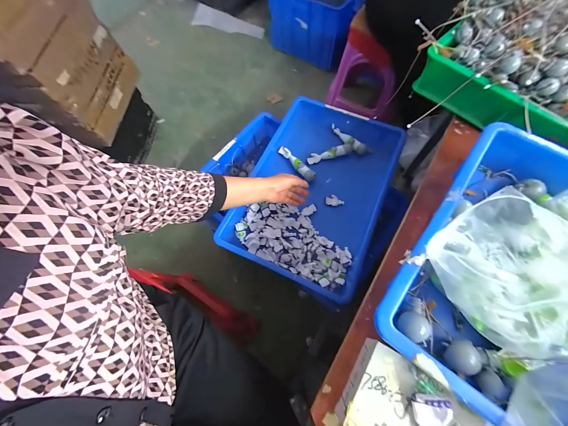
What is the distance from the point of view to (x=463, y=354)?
11.01 inches

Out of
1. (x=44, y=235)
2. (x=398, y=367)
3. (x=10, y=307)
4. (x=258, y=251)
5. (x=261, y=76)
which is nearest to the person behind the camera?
(x=10, y=307)

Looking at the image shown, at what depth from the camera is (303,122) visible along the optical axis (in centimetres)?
82.7

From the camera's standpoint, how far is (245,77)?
4.871 ft

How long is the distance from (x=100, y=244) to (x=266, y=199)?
35.8cm

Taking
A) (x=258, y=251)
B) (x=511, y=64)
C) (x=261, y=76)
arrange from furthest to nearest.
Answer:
(x=261, y=76)
(x=258, y=251)
(x=511, y=64)

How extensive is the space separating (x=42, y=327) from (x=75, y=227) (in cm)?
7.1

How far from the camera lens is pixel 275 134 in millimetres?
815

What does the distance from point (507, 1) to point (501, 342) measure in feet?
1.873

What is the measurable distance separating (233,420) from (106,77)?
1.352 meters

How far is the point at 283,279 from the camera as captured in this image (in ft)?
3.440

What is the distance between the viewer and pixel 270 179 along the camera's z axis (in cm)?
54.5

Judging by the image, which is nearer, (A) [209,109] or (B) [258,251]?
(B) [258,251]

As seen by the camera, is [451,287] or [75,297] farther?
[451,287]

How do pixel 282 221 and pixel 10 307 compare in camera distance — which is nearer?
pixel 10 307

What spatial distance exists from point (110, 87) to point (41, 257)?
49.03 inches

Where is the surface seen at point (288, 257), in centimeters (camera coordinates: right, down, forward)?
(1.3, 11.7, 63.0)

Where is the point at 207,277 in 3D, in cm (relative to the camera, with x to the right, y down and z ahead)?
(-36.2, 30.3, 112.3)

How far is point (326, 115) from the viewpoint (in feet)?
2.602

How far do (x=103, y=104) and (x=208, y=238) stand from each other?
0.725 meters

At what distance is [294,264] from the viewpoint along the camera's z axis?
0.629 metres

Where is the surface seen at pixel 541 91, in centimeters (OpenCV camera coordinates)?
(40.1, -18.9, 37.2)

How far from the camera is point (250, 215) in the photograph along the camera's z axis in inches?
27.50
